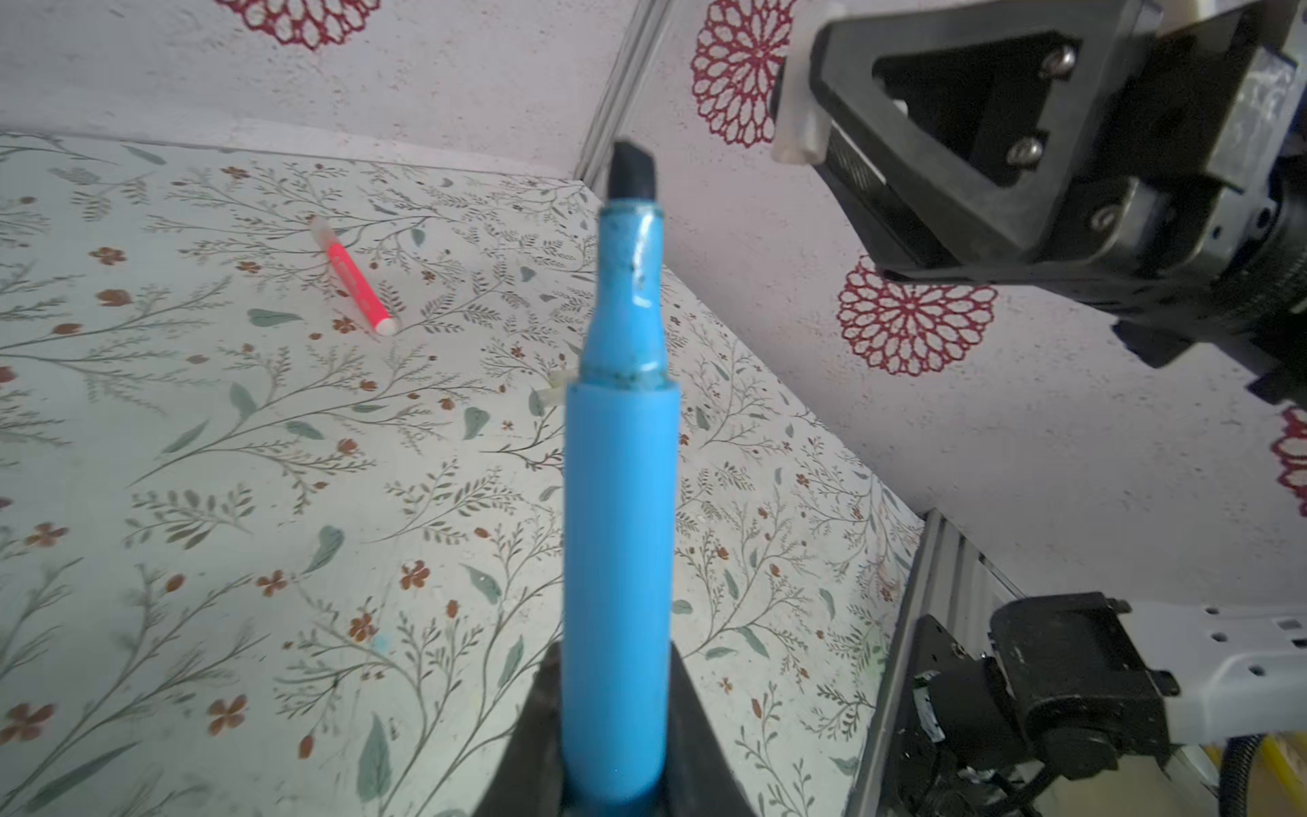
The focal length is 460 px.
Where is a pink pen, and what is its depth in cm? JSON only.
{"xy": [358, 286], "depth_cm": 37.8}
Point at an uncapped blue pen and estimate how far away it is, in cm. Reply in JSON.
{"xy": [618, 495], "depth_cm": 5.6}
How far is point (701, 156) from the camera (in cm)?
69.6
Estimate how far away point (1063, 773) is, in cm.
29.4
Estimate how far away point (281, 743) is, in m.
0.203
